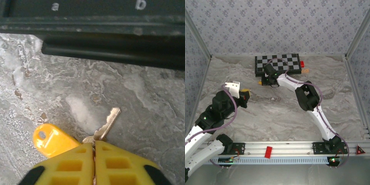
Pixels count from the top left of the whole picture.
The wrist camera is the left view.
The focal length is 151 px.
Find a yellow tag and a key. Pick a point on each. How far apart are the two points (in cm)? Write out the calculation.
Yellow tag: at (49, 139), depth ~ 10.5 cm
Key: at (108, 122), depth ~ 9.8 cm
Offset across the image ~ 4.2 cm
Depth offset = 10.5 - 9.8 = 0.7 cm
Straight-line distance = sqrt(offset across the image**2 + depth offset**2) = sqrt(4.2**2 + 0.7**2) = 4.3 cm
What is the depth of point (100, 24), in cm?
6.1
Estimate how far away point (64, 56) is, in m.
0.12
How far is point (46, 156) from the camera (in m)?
0.10
